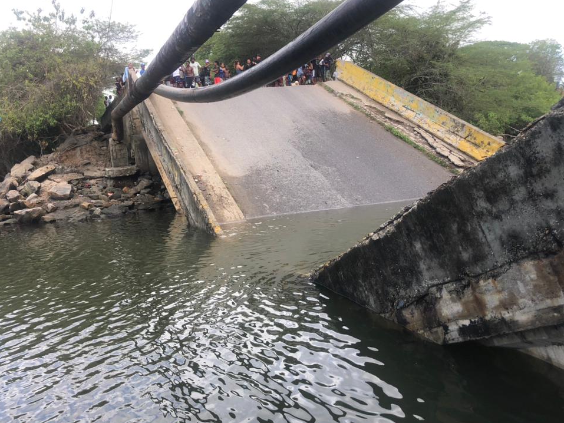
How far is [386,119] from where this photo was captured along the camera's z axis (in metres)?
15.2

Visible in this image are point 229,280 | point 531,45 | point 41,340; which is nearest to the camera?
point 41,340

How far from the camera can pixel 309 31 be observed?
294 centimetres

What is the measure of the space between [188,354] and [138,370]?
413 mm

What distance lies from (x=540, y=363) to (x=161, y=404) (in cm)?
265

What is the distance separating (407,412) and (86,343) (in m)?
2.99

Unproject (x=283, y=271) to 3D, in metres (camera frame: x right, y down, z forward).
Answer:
(0.02, 0.81, 5.81)

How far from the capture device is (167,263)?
6.83m

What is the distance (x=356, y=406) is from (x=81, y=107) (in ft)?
61.1

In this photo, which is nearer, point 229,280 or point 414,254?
point 414,254

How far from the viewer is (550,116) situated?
2.54m

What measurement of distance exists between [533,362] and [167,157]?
960 cm

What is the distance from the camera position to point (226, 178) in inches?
441

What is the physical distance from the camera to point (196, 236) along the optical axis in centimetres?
870

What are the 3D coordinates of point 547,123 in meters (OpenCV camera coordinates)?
(1.59, -0.53, 2.56)

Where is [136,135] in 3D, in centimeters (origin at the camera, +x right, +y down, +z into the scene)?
(-514, -270, 1532)

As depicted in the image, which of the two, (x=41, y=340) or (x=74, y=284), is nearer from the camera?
(x=41, y=340)

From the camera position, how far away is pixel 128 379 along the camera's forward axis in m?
3.36

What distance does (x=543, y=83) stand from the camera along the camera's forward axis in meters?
22.6

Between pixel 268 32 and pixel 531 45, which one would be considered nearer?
pixel 268 32

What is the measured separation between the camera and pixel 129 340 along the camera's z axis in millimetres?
4083

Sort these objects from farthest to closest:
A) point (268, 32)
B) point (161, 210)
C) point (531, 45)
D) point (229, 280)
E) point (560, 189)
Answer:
1. point (531, 45)
2. point (268, 32)
3. point (161, 210)
4. point (229, 280)
5. point (560, 189)

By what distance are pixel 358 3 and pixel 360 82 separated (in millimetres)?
15844
